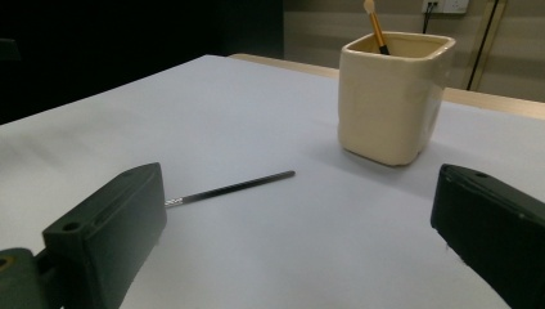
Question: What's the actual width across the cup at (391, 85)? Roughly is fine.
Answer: Just about 94 millimetres.

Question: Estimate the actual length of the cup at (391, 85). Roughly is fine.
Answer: Best guess, 136 millimetres.

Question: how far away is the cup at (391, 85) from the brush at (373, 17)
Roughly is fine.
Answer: approx 96 millimetres

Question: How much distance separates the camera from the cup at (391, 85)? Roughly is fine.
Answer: About 234 millimetres from the camera.

